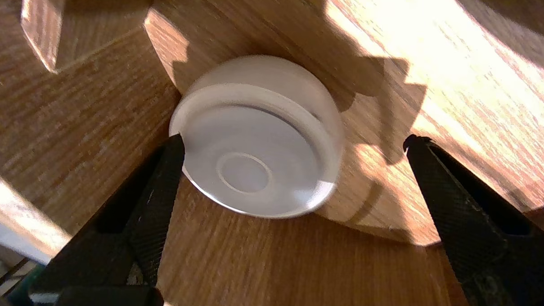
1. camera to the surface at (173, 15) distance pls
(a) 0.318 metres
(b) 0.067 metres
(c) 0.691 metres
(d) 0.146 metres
d
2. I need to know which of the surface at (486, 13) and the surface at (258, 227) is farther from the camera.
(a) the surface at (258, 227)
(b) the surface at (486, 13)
a
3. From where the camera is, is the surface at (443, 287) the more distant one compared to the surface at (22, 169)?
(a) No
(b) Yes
b
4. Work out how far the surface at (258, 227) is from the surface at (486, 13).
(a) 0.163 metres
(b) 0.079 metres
a
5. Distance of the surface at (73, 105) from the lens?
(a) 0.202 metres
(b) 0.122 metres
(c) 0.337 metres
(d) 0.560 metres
b
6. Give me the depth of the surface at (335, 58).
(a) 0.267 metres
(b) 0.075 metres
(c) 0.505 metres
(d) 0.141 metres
d
